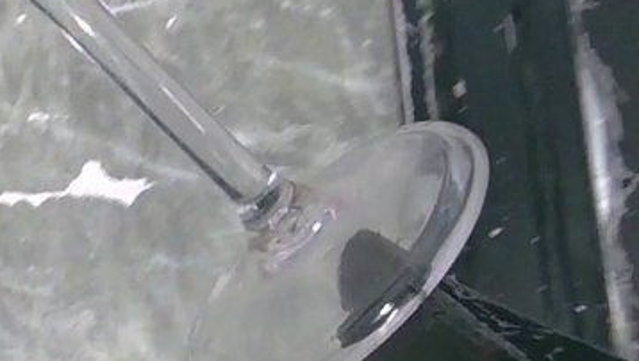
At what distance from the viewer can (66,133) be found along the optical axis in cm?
32.4

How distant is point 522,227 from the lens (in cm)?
29.3

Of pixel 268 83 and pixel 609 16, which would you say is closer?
pixel 609 16

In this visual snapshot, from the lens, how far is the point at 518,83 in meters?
0.298

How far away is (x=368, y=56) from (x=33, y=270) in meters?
0.167

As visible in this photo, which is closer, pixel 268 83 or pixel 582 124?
pixel 582 124

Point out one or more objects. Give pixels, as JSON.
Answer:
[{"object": "clear wine glass", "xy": [111, 52]}]

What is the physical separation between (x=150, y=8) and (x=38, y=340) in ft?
0.497

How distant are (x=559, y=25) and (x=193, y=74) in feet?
0.452

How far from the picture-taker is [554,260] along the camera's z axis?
0.289 metres

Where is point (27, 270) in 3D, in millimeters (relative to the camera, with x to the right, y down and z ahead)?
(-127, 40, 320)

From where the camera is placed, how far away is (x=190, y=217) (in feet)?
1.024

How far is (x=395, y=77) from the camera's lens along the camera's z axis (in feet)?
1.004

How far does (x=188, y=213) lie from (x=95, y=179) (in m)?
0.045

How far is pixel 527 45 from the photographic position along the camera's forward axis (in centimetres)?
29.8

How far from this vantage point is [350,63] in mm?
309

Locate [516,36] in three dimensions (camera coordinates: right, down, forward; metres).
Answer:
(0.069, -0.052, 0.299)
